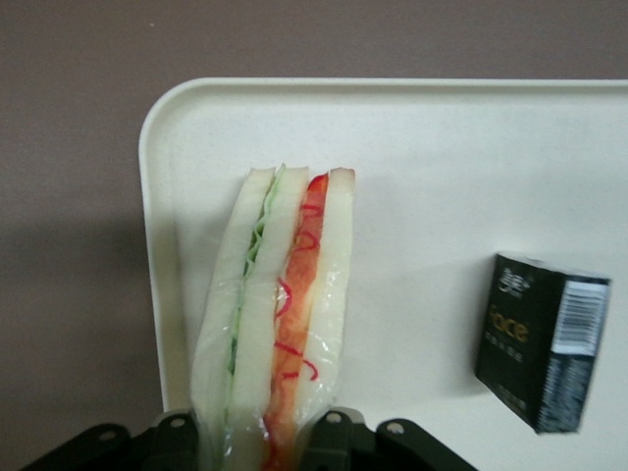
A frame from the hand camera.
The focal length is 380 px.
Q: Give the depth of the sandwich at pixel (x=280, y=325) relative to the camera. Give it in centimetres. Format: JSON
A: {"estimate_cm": 12.0}
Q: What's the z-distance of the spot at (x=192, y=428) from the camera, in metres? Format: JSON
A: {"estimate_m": 0.110}
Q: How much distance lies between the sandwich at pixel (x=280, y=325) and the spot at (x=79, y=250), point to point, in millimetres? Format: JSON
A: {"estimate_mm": 127}
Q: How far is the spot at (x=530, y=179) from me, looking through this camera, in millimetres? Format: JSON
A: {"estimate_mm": 210}
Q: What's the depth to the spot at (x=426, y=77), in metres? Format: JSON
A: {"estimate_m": 0.198}
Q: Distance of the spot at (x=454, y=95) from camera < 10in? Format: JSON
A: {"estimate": true}
